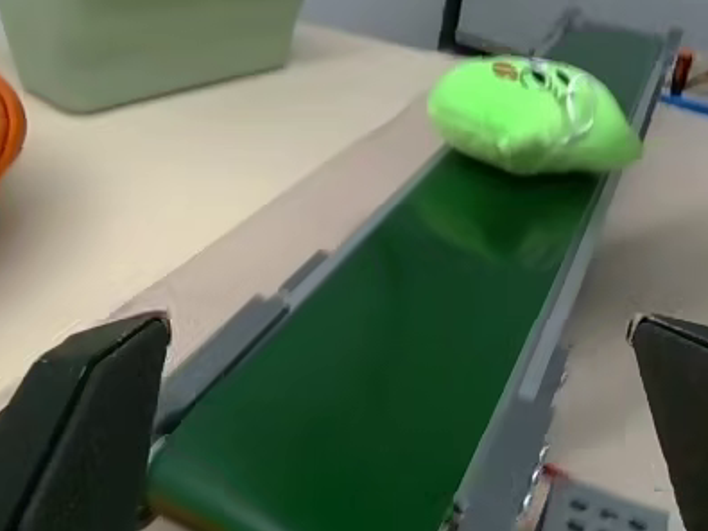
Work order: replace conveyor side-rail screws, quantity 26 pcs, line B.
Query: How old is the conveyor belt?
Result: The photo can't show how old the conveyor belt is.
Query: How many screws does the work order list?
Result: The work order lists 26 screws.
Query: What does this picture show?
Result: A bright green, soft-looking object sits on a dark green conveyor belt with grey sides, seen between the dark fingers of a gripper, with a pale green bin in the background.
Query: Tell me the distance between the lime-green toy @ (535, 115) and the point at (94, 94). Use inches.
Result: 14.7 inches
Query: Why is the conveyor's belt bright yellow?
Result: It isn't yellow; it's dark green.
